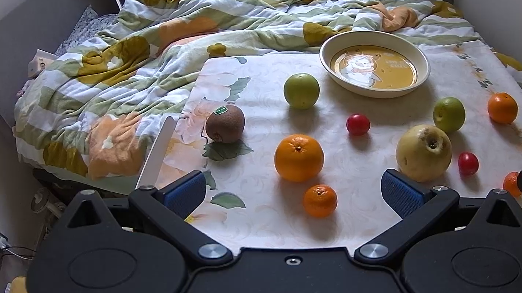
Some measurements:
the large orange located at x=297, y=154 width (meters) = 0.056
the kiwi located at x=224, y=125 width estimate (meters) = 0.052
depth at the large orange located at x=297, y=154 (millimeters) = 300
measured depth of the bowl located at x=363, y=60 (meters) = 0.498
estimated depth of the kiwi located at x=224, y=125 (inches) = 13.8
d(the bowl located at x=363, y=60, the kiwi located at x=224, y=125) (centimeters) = 28.8
